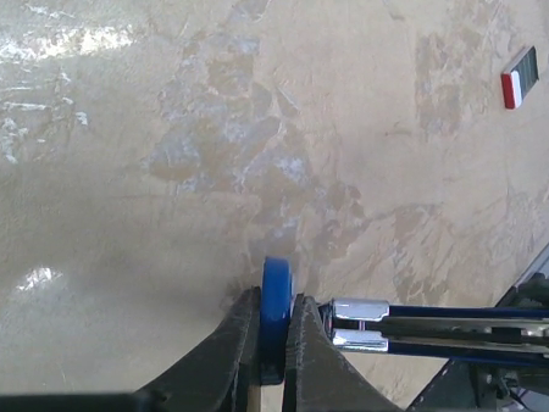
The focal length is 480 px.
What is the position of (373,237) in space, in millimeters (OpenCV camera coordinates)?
(71, 22, 337)

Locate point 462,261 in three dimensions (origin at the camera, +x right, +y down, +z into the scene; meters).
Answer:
(0.180, 0.053, 0.443)

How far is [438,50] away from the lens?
1.221 feet

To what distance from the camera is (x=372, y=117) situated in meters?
0.322

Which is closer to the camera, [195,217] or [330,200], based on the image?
[195,217]

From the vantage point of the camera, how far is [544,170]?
58.0 centimetres

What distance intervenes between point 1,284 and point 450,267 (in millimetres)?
361

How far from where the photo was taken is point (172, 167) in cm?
22.2

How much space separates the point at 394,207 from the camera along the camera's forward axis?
1.153 feet

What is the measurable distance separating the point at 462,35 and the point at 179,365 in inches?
15.65

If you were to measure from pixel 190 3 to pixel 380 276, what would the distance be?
0.224 metres

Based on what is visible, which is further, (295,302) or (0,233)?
(0,233)

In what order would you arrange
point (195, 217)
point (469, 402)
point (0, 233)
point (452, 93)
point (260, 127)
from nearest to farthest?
point (0, 233) < point (195, 217) < point (260, 127) < point (452, 93) < point (469, 402)

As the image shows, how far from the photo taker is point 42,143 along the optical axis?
184 millimetres

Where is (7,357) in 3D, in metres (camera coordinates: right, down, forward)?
(-0.100, 0.057, 0.182)

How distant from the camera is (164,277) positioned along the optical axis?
224 millimetres

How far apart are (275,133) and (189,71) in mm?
60

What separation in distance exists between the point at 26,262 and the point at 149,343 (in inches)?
2.65

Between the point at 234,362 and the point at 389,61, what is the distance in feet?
0.941

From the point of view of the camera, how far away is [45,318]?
0.623ft

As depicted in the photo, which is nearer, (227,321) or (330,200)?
(227,321)

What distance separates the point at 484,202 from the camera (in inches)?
18.20

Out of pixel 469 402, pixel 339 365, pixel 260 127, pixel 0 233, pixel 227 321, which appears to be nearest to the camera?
pixel 339 365
